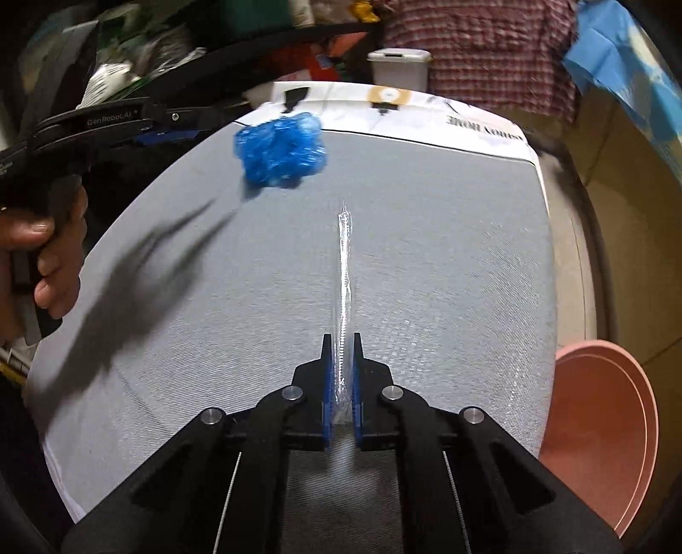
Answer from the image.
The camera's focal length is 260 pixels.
Query: Depth reading at the point at 430,121?
A) 0.144 m
B) 0.279 m
C) 0.540 m
Result: B)
Query: Which of the point at 169,270 or the point at 141,414 is the shorter distance from the camera?
A) the point at 141,414
B) the point at 169,270
Result: A)
Query: The point at 169,270 to the point at 430,121, how far?
A) 0.543 m
B) 0.134 m
C) 0.340 m
D) 0.213 m
Result: C)
Query: how far between the point at 361,101 and the point at 163,399
A) 0.412 m
B) 0.614 m
Result: A)
Query: Estimate the distance that separates the point at 141,414 and the point at 266,275.
A) 0.138 m
B) 0.089 m
Result: A)
